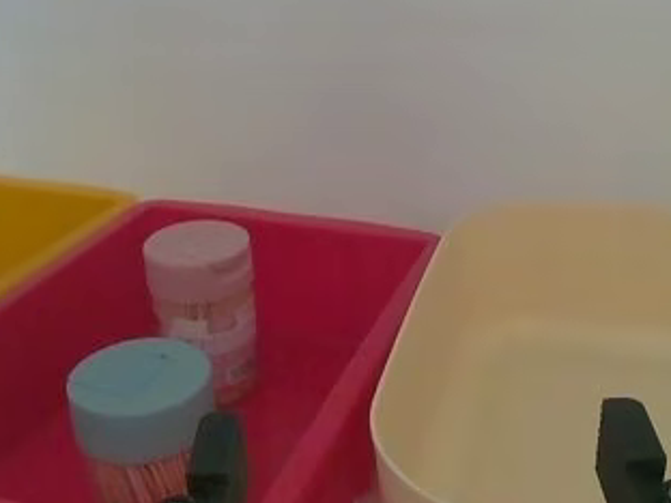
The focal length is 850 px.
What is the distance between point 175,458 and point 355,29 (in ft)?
0.93

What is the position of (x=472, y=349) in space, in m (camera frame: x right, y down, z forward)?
(0.075, 0.053, 0.459)

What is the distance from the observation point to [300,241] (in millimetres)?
453

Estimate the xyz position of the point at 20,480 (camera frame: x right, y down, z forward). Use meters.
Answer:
(-0.138, 0.101, 0.379)

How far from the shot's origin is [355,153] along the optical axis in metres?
0.52

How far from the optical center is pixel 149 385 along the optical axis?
29.5 cm

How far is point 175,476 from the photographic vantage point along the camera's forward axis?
29.3 cm

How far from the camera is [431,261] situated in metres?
0.39

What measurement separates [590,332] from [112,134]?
1.132 feet

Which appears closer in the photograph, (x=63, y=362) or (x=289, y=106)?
(x=63, y=362)

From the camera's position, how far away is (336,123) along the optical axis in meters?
0.52

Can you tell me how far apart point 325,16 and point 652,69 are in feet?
0.61

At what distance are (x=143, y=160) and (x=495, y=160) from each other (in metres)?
0.25

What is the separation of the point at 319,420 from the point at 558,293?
0.22 metres

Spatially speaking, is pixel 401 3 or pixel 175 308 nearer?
pixel 175 308

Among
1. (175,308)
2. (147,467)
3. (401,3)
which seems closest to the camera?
(147,467)

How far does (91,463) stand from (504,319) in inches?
10.02

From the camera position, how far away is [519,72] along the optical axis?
45.6 cm

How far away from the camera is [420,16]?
1.522ft

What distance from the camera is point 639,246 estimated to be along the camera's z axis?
44.4 centimetres

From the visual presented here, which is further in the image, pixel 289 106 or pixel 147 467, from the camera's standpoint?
pixel 289 106

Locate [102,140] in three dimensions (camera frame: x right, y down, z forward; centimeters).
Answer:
(-16.2, -7.7, 59.9)

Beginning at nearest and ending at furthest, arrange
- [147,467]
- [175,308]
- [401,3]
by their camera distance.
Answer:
[147,467] < [175,308] < [401,3]
